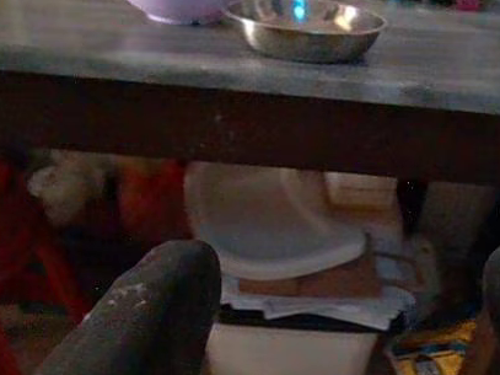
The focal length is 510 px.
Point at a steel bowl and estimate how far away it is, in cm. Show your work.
Position in the image: (320, 37)
Endpoints: (236, 24), (378, 35)
Apparent span = √((378 - 236)² + (35 - 24)²) = 142 px
True span ≈ 11.7 cm
Depth = focal length × true span / apparent span = 510 × 11.7 / 142 = 42.0 cm
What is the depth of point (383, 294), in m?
0.904
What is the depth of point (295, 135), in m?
0.429
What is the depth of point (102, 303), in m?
0.072
